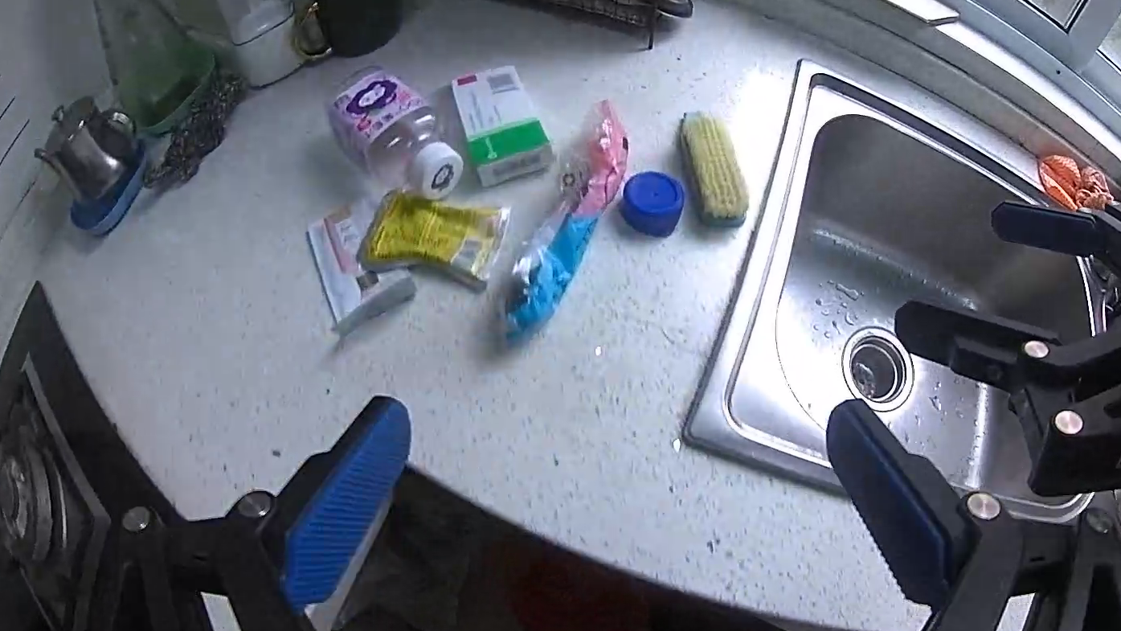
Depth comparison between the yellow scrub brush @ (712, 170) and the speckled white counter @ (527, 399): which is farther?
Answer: the yellow scrub brush
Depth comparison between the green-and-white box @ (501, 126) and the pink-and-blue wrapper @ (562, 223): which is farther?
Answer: the green-and-white box
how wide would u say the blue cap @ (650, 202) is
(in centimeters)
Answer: 4.3 centimeters
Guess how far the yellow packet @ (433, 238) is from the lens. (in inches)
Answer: 12.6 inches
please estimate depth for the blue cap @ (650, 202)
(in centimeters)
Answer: 33.4 centimeters
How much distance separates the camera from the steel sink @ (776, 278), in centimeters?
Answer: 33.5 centimeters
